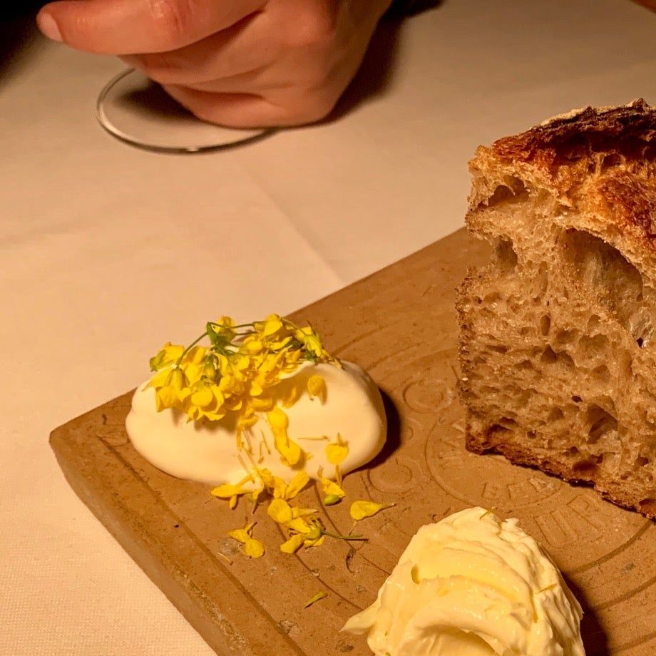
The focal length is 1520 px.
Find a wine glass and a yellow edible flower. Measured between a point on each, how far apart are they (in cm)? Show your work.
Wine glass: at (160, 119), depth ≈ 60.0 cm
Yellow edible flower: at (236, 370), depth ≈ 41.1 cm
Gap across the image ≈ 13.4 cm
Depth gap = 60.0 − 41.1 = 18.9 cm
Total distance = √(gap across the image² + depth gap²) = √(13.4² + 18.9²) = 23.2 cm
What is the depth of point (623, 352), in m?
0.402
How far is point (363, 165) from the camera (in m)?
0.590
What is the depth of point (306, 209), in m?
0.567
